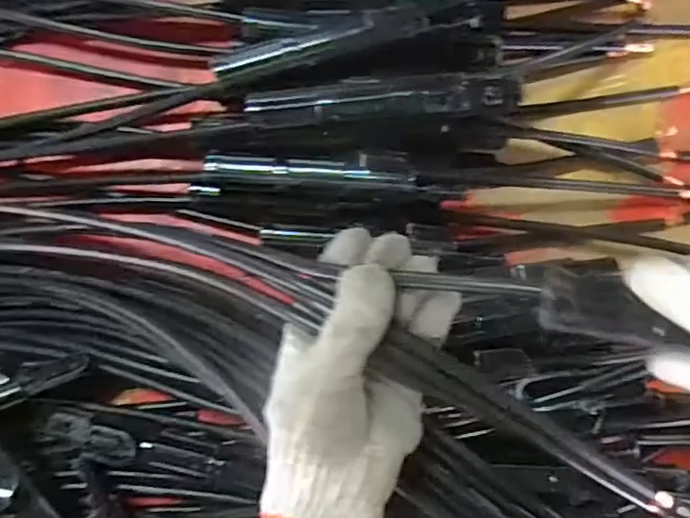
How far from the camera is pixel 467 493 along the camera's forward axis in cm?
38.1

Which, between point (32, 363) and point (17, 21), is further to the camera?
point (17, 21)

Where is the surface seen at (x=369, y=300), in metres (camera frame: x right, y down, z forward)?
(0.014, 0.021, 0.314)

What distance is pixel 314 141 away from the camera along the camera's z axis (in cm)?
47.2

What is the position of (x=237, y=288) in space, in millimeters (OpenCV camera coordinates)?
(-61, 17, 375)

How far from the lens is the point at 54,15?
52.9 centimetres

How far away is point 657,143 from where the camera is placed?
20.25 inches

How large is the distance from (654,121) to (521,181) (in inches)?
5.08

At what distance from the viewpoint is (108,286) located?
0.480m

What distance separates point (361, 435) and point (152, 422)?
0.211 metres

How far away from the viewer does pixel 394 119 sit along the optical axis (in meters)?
0.439

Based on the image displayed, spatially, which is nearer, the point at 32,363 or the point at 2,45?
the point at 32,363

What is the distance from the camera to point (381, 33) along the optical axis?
440mm

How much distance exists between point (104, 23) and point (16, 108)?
104mm

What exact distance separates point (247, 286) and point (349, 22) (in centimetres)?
21.3

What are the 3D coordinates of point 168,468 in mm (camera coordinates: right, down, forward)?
(-124, 151, 462)

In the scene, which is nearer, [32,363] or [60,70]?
[32,363]

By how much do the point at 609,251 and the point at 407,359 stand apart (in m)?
0.237

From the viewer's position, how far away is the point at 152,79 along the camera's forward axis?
1.797ft

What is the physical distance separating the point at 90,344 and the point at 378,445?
0.861 feet

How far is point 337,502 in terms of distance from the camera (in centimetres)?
30.6
